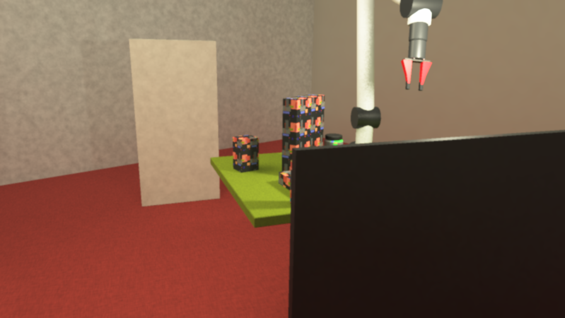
How far away from the viewer does the box @ 301,124 sit? Roughly is fine. Answer: about 1.4 m
Find the distance between point 360,13 and the camera. Roughly is fine. Answer: about 1.7 m
Camera distance of point 359,79? Roughly is fine. Answer: about 1.7 m
Which sits in front relative to the camera, point 526,173 or point 426,28? Answer: point 526,173
What's the as-the-crow-flies distance from point 526,173 to the box @ 301,124? Roughly is fine. Answer: about 0.7 m
